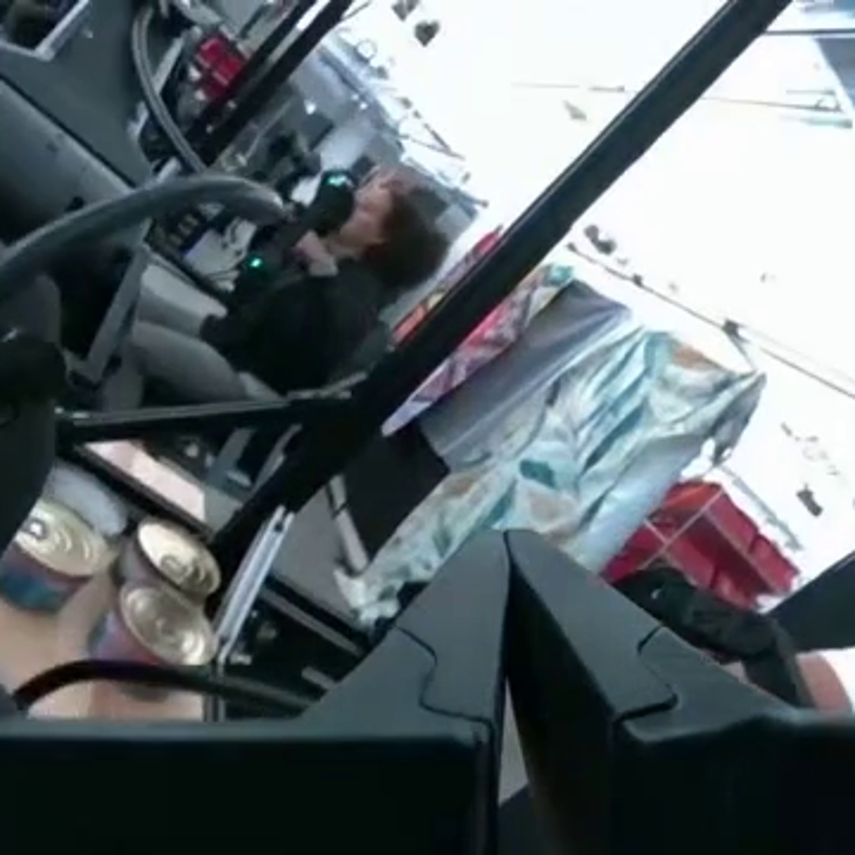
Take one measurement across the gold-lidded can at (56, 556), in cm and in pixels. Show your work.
True size ≈ 8.0 cm
Opposite edges: (24, 609), (81, 519)
Size in the image = √((81 - 24)² + (609 - 519)²) = 107 px
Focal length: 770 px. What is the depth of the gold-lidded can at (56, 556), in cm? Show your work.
Distance = focal length · true size / size in the image = 770 · 8.0 / 107 = 57.6 cm
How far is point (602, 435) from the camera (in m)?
2.973
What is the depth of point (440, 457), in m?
3.713
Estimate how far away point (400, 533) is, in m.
3.591
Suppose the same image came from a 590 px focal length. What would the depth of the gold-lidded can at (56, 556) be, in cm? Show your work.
Distance = focal length · true size / size in the image = 590 · 8.0 / 107 = 44.1 cm
